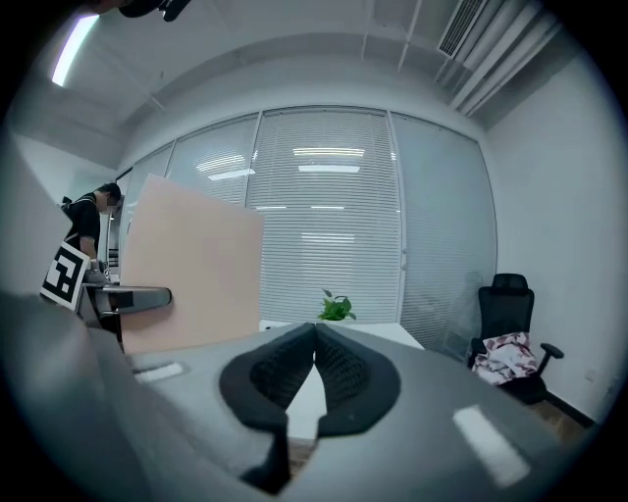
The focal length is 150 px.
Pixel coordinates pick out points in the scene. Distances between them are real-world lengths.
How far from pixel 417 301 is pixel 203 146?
223.4cm

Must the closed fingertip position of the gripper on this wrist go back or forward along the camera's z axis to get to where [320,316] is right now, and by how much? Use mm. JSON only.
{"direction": "forward", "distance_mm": 544}

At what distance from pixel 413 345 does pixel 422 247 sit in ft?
2.17

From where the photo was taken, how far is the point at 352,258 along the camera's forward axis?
0.92 metres

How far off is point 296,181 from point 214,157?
82.2 cm

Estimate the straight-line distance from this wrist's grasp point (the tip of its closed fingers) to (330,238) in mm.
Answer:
847

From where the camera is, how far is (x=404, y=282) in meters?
0.90

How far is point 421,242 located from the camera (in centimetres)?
89.9

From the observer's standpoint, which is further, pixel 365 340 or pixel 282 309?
pixel 282 309

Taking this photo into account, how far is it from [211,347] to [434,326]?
4.530 feet

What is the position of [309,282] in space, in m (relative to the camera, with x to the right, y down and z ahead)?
(-0.033, 0.210, 0.941)

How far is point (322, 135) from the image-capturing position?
96.1 centimetres

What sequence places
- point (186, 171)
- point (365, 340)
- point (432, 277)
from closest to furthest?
point (365, 340) < point (432, 277) < point (186, 171)

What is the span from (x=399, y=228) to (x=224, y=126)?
69.28 inches

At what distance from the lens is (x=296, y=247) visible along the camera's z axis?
953 millimetres

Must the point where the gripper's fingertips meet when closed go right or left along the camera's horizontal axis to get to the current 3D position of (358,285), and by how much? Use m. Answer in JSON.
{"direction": "right", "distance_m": 0.288}

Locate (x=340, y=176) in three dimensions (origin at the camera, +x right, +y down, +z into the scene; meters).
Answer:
(0.172, -0.502, 0.942)

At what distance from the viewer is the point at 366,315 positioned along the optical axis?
90.3 cm

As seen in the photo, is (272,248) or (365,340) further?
(272,248)

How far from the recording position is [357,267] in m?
0.92

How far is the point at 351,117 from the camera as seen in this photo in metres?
0.95

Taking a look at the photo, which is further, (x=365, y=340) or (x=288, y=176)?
(x=288, y=176)

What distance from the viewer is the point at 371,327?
28.53 inches

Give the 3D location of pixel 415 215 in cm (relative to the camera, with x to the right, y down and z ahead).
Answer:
(70.4, -24.7, 90.6)

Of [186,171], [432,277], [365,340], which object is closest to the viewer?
[365,340]

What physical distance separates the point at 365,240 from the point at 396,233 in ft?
0.73

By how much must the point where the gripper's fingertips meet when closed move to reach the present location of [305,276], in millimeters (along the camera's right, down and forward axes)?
(-52, 112, 838)
